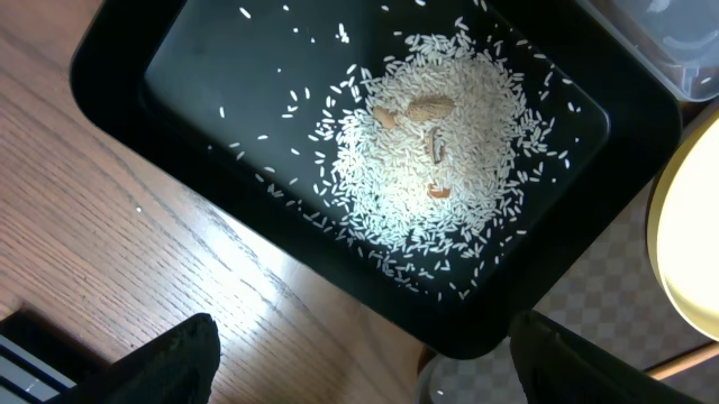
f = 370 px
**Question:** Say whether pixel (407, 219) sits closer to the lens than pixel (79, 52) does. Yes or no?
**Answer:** No

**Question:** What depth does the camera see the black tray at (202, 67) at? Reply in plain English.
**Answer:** The black tray at (202, 67) is at a depth of 0.210 m.

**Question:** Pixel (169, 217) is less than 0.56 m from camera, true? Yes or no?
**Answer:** Yes

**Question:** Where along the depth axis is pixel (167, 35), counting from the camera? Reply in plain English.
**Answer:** From the look of it, pixel (167, 35) is 0.205 m from the camera.

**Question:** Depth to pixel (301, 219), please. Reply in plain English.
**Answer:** Looking through the camera, pixel (301, 219) is about 0.234 m away.

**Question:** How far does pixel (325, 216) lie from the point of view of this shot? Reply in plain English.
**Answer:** The z-distance from the camera to pixel (325, 216) is 0.234 m.

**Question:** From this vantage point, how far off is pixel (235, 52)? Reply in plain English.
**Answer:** From the look of it, pixel (235, 52) is 0.208 m from the camera.

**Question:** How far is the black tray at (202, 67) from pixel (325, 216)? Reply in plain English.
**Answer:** The black tray at (202, 67) and pixel (325, 216) are 0.113 m apart.

